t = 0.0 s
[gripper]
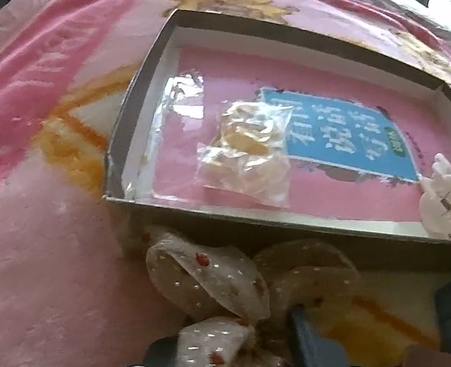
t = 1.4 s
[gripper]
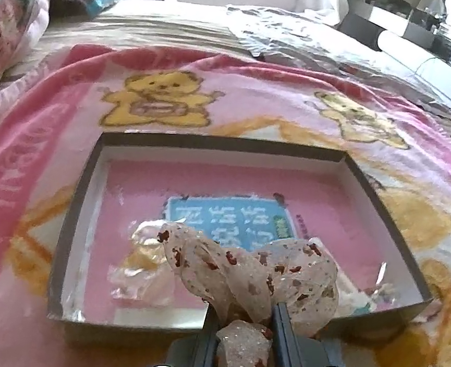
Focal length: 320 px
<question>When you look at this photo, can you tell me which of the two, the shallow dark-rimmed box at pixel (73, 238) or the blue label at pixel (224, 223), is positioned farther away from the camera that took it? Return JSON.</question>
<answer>{"result": "blue label"}</answer>
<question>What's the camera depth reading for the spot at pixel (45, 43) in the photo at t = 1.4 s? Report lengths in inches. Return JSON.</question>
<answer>{"result_in": 29.3}</answer>
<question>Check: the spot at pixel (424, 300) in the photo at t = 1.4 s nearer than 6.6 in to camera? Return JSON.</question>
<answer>{"result": false}</answer>
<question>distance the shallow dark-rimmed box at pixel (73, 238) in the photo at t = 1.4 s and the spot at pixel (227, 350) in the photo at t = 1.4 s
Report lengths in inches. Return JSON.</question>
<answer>{"result_in": 7.7}</answer>
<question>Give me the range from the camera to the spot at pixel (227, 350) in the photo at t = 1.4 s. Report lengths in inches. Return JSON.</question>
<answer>{"result_in": 3.5}</answer>
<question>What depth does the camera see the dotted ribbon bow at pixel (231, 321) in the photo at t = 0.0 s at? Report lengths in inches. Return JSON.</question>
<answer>{"result_in": 3.8}</answer>
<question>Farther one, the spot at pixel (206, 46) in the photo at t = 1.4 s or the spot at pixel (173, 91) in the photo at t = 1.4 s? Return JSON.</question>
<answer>{"result": "spot at pixel (206, 46) in the photo at t = 1.4 s"}</answer>
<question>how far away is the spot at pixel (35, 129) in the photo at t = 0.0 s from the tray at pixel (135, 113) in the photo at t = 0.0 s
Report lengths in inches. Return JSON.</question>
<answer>{"result_in": 3.5}</answer>
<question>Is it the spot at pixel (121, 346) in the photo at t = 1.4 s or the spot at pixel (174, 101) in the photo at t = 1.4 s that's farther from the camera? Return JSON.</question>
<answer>{"result": "spot at pixel (174, 101) in the photo at t = 1.4 s"}</answer>
